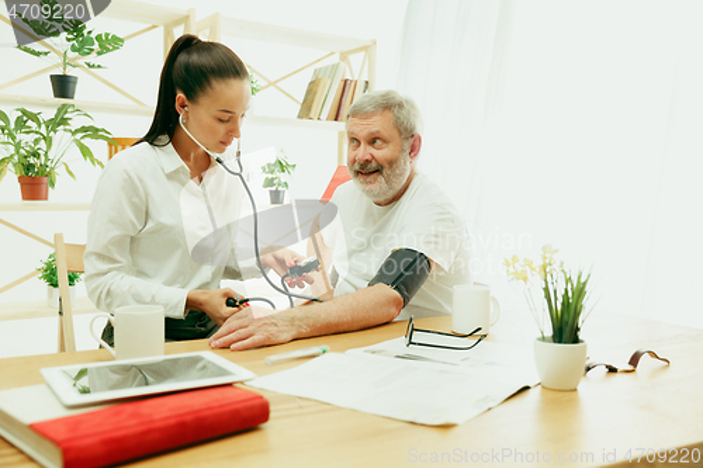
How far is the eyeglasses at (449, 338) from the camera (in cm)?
108.9
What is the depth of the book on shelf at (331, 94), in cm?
297.1
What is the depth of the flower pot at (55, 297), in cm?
243.4
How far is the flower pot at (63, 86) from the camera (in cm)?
234.7
